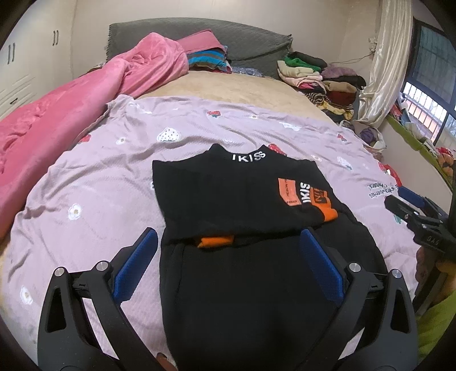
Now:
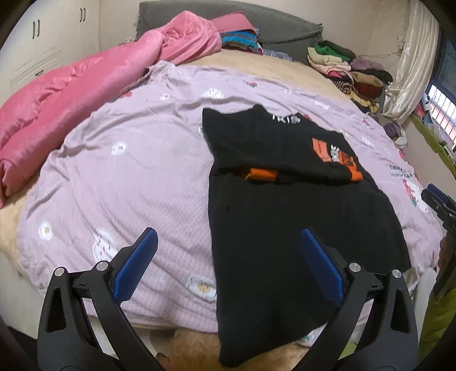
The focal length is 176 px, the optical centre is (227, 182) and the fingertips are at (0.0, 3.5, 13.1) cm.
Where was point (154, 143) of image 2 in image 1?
[106, 205]
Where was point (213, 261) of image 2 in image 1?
[166, 339]
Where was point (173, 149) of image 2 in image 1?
[124, 213]
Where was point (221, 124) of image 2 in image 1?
[171, 181]
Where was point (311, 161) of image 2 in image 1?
[275, 213]
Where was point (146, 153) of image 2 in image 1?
[99, 218]
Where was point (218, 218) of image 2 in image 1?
[169, 298]
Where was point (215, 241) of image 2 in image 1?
[167, 319]
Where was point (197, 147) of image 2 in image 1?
[148, 209]
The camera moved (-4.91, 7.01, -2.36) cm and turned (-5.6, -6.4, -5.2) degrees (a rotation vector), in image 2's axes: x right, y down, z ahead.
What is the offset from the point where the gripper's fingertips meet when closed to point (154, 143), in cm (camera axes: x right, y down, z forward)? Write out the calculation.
In image 1: (106, 205)
Lens distortion: too large to triangulate
Estimated depth ≈ 29.8 cm
Right of the camera ≈ -13.4 cm
Down from the camera ≈ -7.1 cm
From the fingertips = (right, down, depth) - fingertips = (-13.4, -7.1, 29.8) - (0.0, 3.5, 13.1) = (-13.4, -10.6, 16.7) cm
Between the fingers? no
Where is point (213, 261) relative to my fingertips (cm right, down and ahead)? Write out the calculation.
In image 1: (166, 339)
Lens distortion: too large to triangulate
Estimated depth ≈ 16.5 cm
Right of the camera ≈ -1.5 cm
Down from the camera ≈ 8.1 cm
From the fingertips = (right, down, depth) - fingertips = (-1.5, 8.1, 16.5) - (0.0, 3.5, 13.1) = (-1.5, 4.6, 3.4) cm
Between the fingers? no
